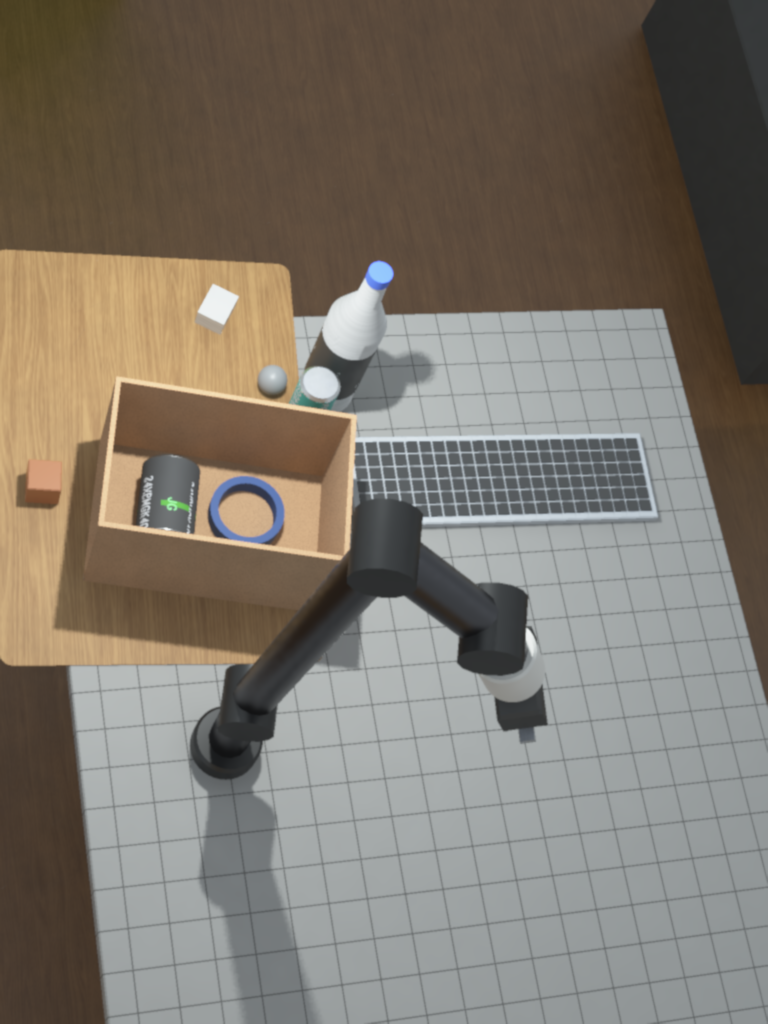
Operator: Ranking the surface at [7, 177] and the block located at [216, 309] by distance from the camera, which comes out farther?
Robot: the surface at [7, 177]
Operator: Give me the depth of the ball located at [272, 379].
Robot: 8 feet
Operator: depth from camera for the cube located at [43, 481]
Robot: 7 feet
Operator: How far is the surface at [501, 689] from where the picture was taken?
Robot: 6 feet
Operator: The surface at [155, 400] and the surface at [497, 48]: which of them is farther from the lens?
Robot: the surface at [497, 48]
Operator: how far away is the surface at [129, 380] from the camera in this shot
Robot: 7 feet
